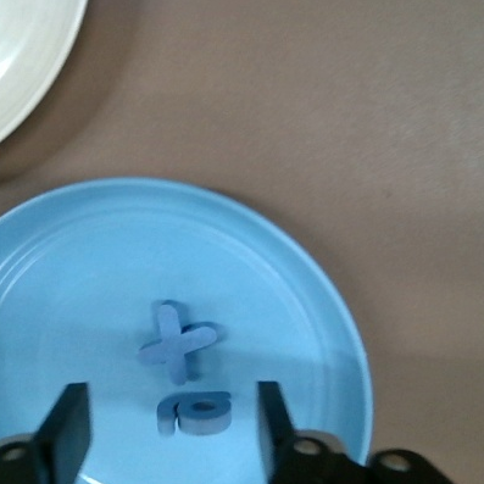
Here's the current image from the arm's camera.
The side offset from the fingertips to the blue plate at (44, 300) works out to 6 cm left.
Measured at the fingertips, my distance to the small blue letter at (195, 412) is 5 cm.
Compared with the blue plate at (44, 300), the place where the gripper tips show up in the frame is lower.
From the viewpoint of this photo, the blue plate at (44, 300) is 22 cm away.
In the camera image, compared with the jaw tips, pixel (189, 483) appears lower.
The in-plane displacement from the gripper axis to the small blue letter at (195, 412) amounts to 1 cm right and 3 cm down.
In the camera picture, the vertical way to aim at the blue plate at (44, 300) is up.
